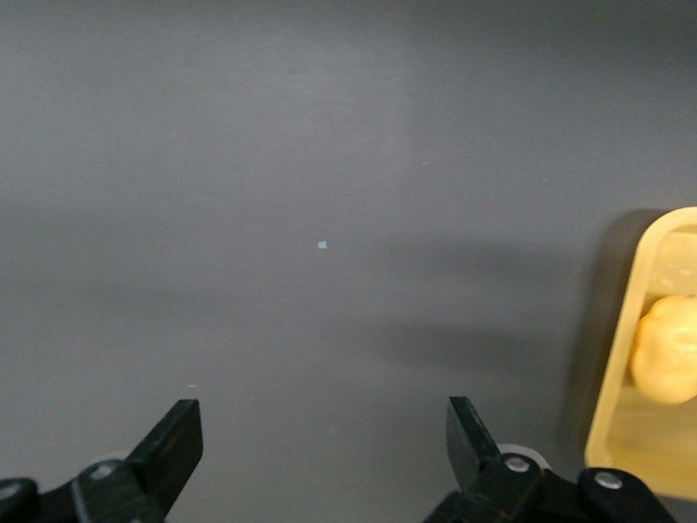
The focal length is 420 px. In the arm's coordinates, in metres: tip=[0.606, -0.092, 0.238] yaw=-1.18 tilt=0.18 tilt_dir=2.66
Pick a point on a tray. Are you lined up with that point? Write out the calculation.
Tray: pixel (622, 414)
Where the gripper would land: (377, 279)
Gap right in the image: about 0.231 m
Gap up in the image: about -0.129 m
Image right, in the arm's axes = (cos(yaw), sin(yaw)) = (cos(-1.18), sin(-1.18)) = (0.381, -0.925)
Image up, in the arm's axes = (-sin(yaw), cos(yaw)) = (0.925, 0.381)
Move = gap right * image right + gap up * image up = 0.231 * (0.381, -0.925) + (-0.129) * (0.925, 0.381) = (-0.031, -0.263) m
New position = tip + move = (0.606, -0.092) + (-0.031, -0.263) = (0.575, -0.355) m
Distance to move = sqrt((-0.031)^2 + (-0.263)^2) = 0.265 m
Lined up (within 0.02 m)? 0.265 >= 0.02, so no
